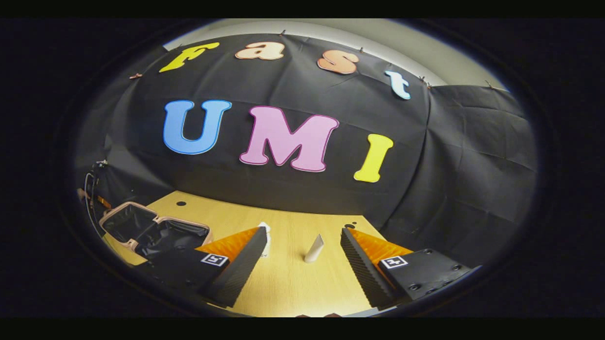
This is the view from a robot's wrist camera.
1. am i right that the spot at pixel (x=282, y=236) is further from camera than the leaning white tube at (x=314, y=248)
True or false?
true
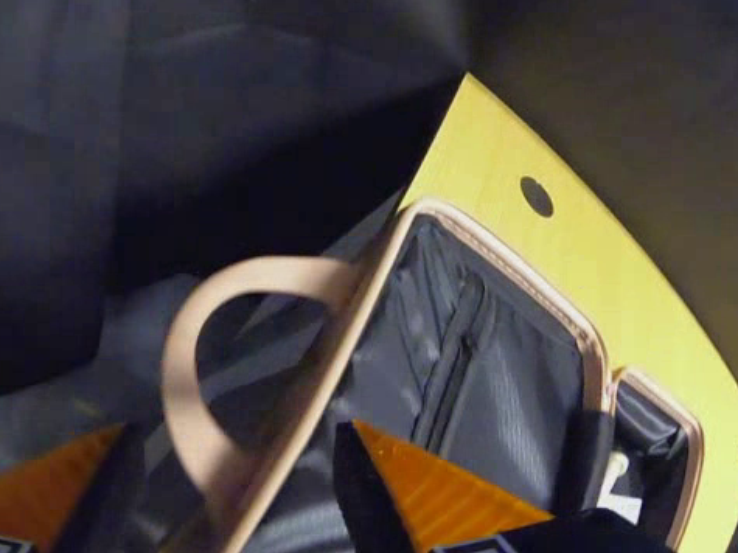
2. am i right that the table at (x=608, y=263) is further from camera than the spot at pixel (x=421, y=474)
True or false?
true
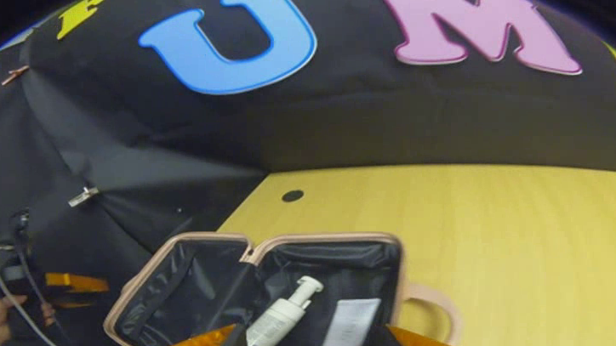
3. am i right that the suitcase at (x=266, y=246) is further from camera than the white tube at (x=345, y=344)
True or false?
true
